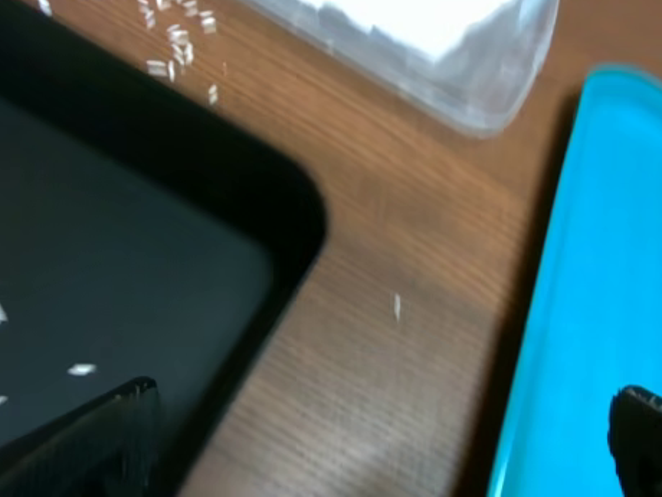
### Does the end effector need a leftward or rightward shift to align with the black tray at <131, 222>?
left

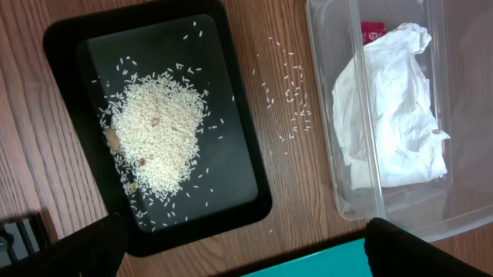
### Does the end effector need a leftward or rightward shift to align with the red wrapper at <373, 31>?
right

